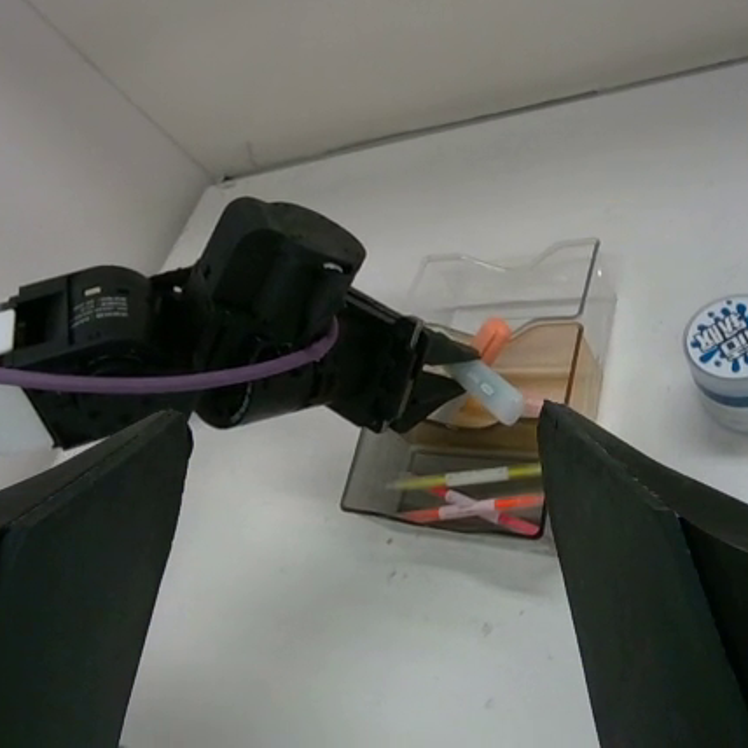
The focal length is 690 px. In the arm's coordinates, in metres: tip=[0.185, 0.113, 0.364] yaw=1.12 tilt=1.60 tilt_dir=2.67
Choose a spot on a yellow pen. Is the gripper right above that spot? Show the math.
Yellow pen: at (505, 472)
Going straight down, the gripper lands at: (703, 736)
Gap right in the picture ~ -0.083 m
Gap up in the picture ~ 0.178 m
Picture right, in the arm's axes = (cos(yaw), sin(yaw)) = (cos(1.12), sin(1.12)) = (0.436, 0.900)
Picture up, in the arm's axes = (-sin(yaw), cos(yaw)) = (-0.900, 0.436)
Move = gap right * picture right + gap up * picture up = -0.083 * (0.436, 0.900) + 0.178 * (-0.900, 0.436) = (-0.196, 0.003) m
Goal = tip + move = (0.185, 0.113) + (-0.196, 0.003) = (-0.011, 0.116) m
Distance to move = sqrt((-0.196)**2 + 0.003**2) = 0.196 m
Lined up (within 0.02 m)? 0.196 >= 0.02, so no
